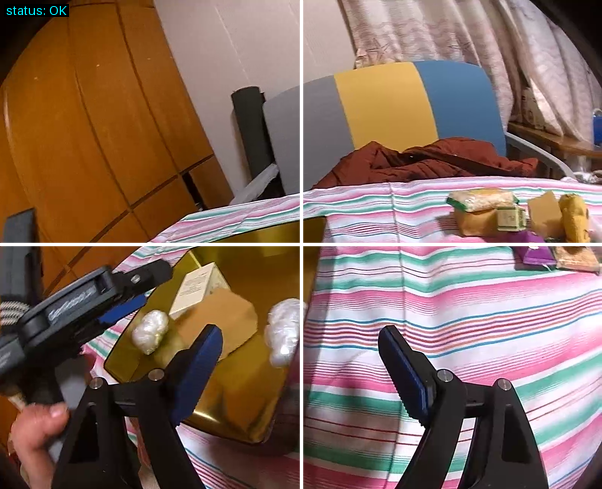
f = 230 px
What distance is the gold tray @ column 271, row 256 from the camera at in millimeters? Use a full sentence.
The distance between the lens and the gold tray @ column 271, row 256 is 367 millimeters.

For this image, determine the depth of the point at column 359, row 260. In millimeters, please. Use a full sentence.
The distance between the camera and the point at column 359, row 260 comes out to 285 millimeters.

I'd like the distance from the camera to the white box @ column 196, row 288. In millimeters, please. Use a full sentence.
The depth at the white box @ column 196, row 288 is 269 millimeters.

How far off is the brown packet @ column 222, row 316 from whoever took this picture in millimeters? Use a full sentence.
The depth at the brown packet @ column 222, row 316 is 217 millimeters.

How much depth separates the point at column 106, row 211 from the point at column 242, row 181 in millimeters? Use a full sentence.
With the point at column 106, row 211 set to zero depth, the point at column 242, row 181 sits at 803 millimeters.

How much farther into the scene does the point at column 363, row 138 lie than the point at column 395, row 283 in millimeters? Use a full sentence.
Along the depth axis, the point at column 363, row 138 lies beyond the point at column 395, row 283 by 612 millimeters.

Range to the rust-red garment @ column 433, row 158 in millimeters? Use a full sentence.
Measured from the camera, the rust-red garment @ column 433, row 158 is 493 millimeters away.

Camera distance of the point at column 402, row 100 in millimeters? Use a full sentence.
In this image, the depth of the point at column 402, row 100 is roughly 713 millimeters.

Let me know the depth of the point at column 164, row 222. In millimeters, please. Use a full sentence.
The camera sees the point at column 164, row 222 at a depth of 964 millimeters.

